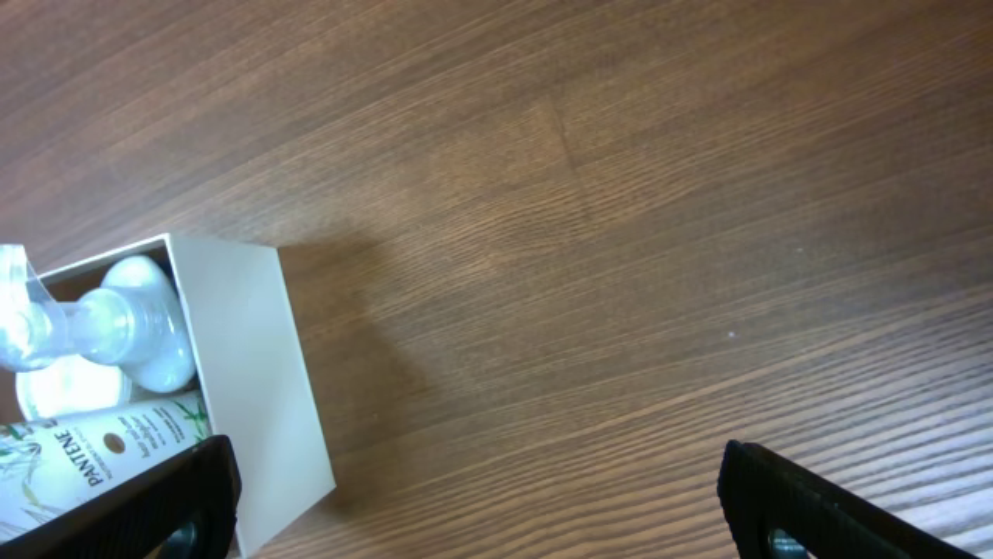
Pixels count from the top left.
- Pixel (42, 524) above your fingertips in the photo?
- No.
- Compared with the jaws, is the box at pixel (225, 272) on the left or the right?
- Left.
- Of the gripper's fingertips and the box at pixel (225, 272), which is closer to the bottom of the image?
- The gripper's fingertips.
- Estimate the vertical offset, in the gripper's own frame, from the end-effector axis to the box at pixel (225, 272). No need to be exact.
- 6 cm down.
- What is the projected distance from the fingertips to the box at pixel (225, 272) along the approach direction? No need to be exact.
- 21 cm.
